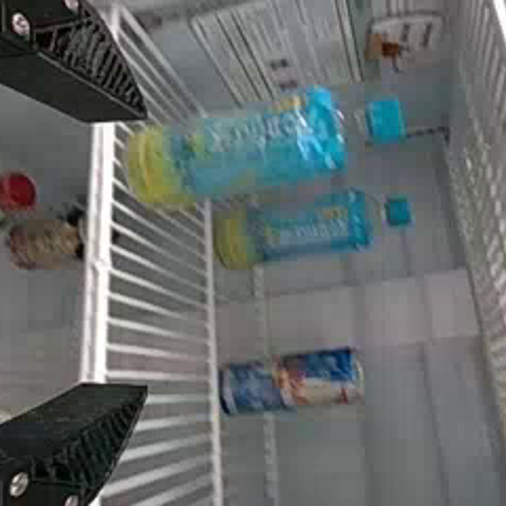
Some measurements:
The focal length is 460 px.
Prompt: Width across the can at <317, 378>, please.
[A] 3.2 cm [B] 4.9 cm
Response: [B] 4.9 cm

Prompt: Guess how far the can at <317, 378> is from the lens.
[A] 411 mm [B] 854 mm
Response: [A] 411 mm

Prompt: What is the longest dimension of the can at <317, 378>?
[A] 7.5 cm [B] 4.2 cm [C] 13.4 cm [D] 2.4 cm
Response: [C] 13.4 cm

